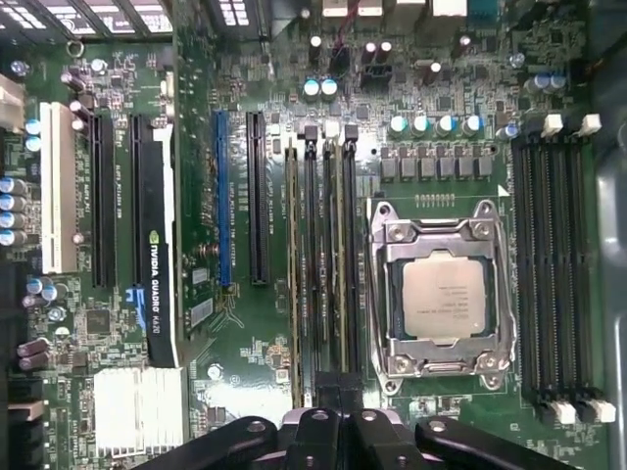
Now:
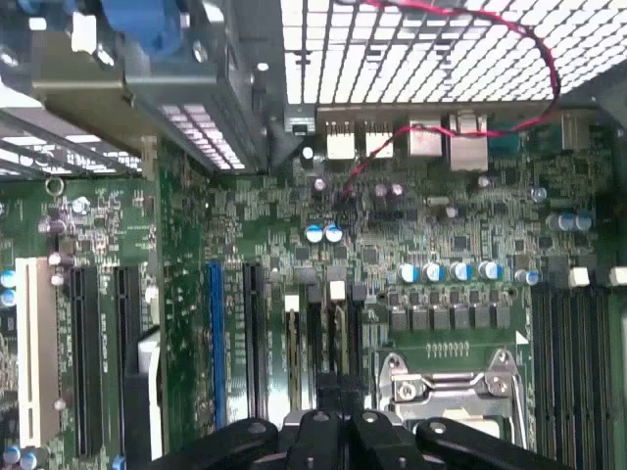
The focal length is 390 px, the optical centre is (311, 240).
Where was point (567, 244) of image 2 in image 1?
[544, 106]
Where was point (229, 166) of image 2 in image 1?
[236, 23]
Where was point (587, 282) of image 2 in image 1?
[560, 126]
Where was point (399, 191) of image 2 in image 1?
[388, 48]
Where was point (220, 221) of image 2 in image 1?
[226, 82]
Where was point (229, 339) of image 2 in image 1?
[233, 188]
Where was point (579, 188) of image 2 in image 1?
[554, 56]
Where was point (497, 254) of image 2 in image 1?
[479, 113]
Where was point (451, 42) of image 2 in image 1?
out of view
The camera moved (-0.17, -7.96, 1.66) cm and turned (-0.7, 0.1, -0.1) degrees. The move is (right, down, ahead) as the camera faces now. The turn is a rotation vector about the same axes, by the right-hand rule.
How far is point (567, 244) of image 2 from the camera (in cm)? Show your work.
Match in image 1: (544, 106)
Lens distortion: small
Without the rotation = (544, 106) rotated by (0.7, -0.1, 0.1) degrees = (544, 101)
Shift in y = 101 - 244 = -143 px
Pixels from centre = 101 - 240 = -139 px
Depth = (focal length * move down - pixels from centre * move ahead) / shift = (390 * (-7.96) - (-139) * 1.66) / (-143) = (-3104.4 - (-230.74)) / (-143) = -2873.66 / (-143) = 20.1 cm
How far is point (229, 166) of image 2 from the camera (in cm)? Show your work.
Match in image 1: (236, 23)
Lens distortion: small
Without the rotation = (236, 23) rotated by (0.7, -0.1, 0.1) degrees = (235, 17)
Shift in y = 17 - 166 = -149 px
Pixels from centre = 17 - 240 = -223 px
Depth = (focal length * move down - pixels from centre * move ahead) / shift = (390 * (-7.96) - (-223) * 1.66) / (-149) = (-3104.4 - (-370.18)) / (-149) = -2734.22 / (-149) = 18.4 cm
